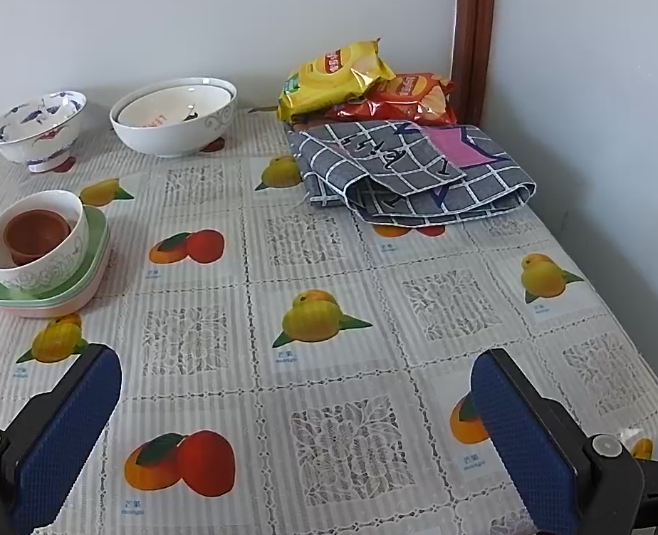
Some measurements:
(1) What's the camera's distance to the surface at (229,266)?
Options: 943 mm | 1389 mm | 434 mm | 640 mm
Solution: 434 mm
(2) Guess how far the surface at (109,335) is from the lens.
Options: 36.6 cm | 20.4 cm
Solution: 36.6 cm
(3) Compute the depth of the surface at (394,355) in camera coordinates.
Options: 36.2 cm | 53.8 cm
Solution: 36.2 cm
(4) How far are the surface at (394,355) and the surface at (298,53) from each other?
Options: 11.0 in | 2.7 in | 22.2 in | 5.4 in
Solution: 22.2 in
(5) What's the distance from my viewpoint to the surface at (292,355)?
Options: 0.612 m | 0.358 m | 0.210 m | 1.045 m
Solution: 0.358 m
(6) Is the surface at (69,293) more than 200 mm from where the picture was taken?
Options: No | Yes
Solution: Yes
